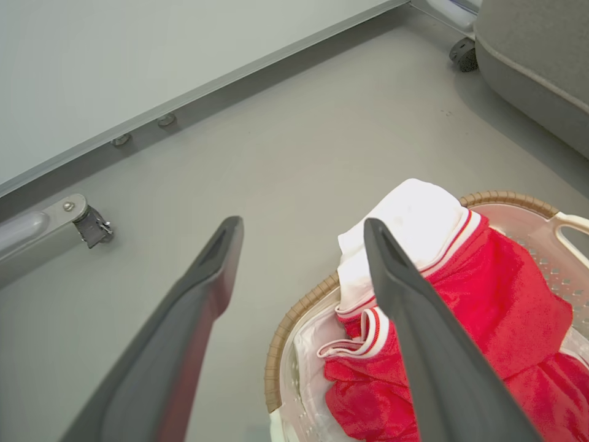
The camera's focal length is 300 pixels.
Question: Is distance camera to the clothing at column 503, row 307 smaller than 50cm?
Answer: Yes

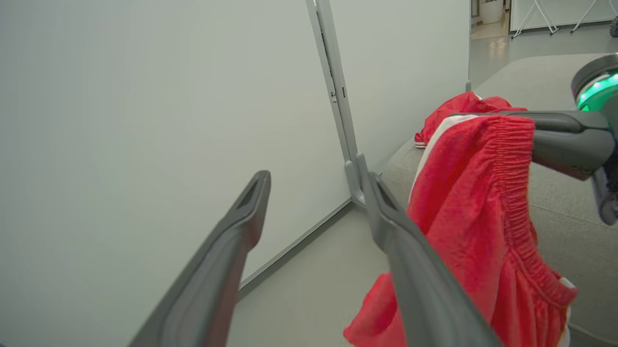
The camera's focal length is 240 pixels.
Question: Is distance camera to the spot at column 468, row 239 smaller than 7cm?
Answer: No

